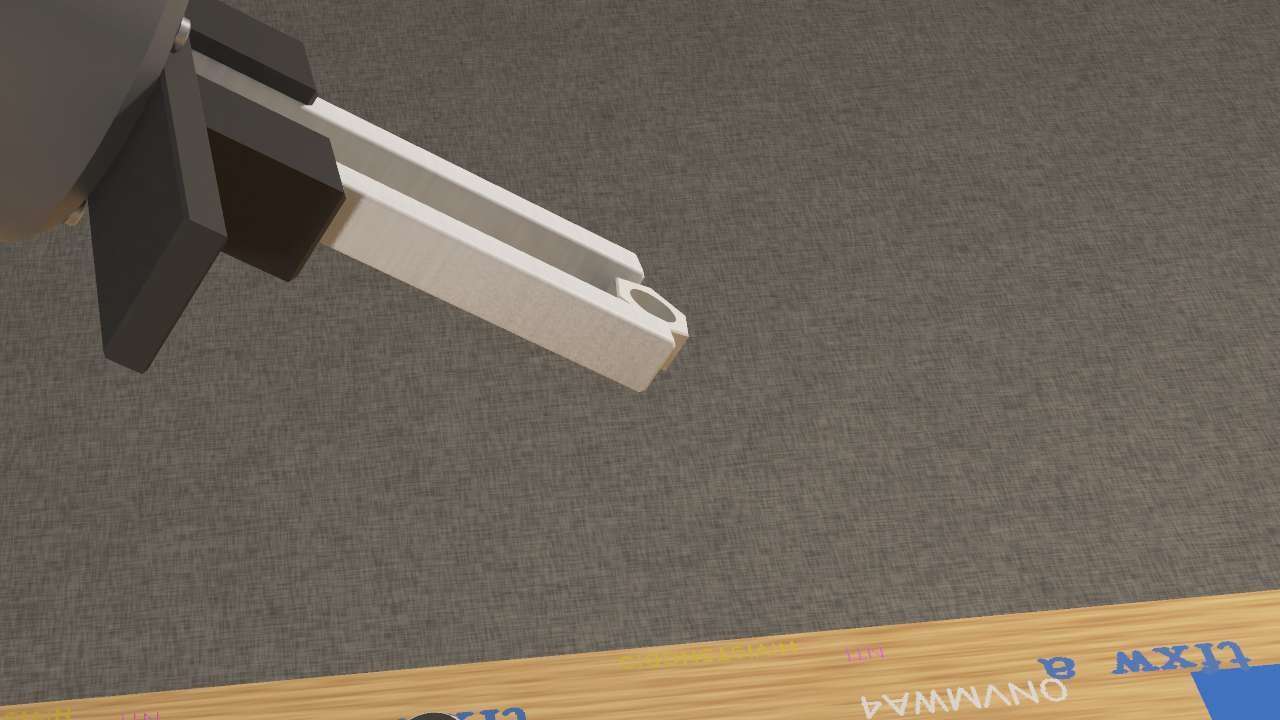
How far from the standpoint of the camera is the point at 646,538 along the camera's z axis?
2.047 m

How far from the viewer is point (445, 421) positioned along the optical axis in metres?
2.173

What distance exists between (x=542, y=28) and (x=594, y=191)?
1.028ft

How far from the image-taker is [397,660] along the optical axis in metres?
1.936

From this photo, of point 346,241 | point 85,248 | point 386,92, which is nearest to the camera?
point 346,241

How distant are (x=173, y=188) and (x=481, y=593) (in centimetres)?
164.9

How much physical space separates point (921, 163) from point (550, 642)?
28.31 inches

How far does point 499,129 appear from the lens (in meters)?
2.557

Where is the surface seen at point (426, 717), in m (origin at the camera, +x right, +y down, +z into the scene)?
(-0.064, 0.107, 0.871)

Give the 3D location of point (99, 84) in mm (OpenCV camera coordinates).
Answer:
(-70, -36, 378)

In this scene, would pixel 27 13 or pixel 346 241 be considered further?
pixel 346 241

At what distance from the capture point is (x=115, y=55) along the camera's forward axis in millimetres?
378

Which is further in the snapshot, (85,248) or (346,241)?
(85,248)

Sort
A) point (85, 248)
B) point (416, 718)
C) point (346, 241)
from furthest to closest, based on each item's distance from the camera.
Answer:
point (85, 248) > point (416, 718) > point (346, 241)

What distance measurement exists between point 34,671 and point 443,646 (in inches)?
10.65

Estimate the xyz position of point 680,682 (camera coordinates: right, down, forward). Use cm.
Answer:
(1.2, 9.9, 89.6)

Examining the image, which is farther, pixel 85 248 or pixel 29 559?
pixel 85 248

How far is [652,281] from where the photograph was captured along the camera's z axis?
7.673ft

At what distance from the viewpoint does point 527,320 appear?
0.423m

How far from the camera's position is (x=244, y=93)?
16.56 inches

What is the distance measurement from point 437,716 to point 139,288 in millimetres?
531

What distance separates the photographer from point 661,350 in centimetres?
43.1

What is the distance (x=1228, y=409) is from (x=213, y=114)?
185.3 centimetres
